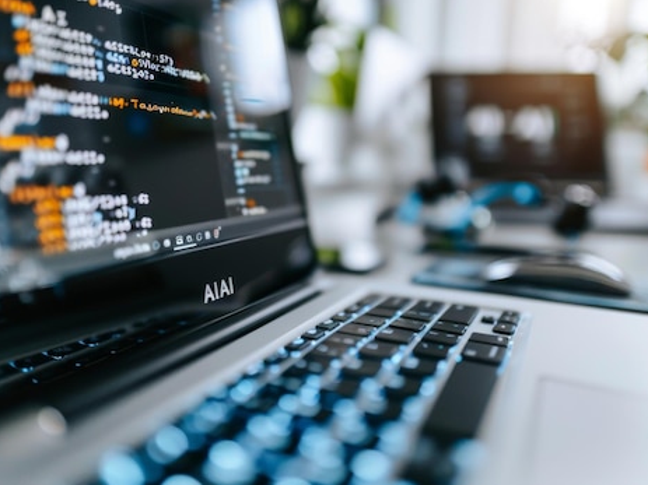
From pixel column 100, row 20, how far is the laptop screen at column 518, row 127?
[1] 6169 mm
[2] 767 mm
[3] 1537 mm
[4] 3079 mm

2

What's the spatial distance between the keyboard key at column 461, row 401 and the computer mouse at column 560, row 273?
[1] 236 mm
[2] 128 mm

1

Not the pixel distance, the real one: how far is pixel column 151, row 285 from pixel column 11, row 148?
[1] 114 mm
[2] 304 mm
[3] 186 mm
[4] 69 mm

1

